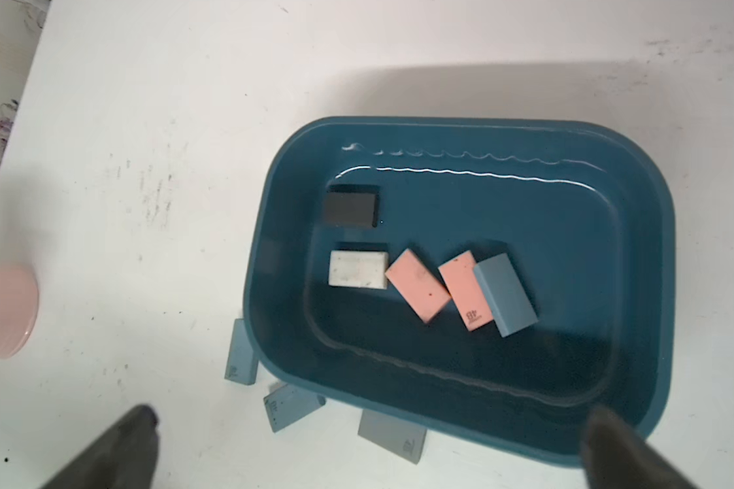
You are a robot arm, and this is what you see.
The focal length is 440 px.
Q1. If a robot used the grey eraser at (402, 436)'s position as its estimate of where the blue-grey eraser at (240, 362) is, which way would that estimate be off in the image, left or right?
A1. right

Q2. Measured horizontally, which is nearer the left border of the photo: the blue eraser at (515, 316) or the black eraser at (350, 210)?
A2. the black eraser

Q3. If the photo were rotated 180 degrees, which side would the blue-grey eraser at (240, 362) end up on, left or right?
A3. right

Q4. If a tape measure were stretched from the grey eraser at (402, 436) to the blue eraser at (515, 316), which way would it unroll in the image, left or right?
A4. right

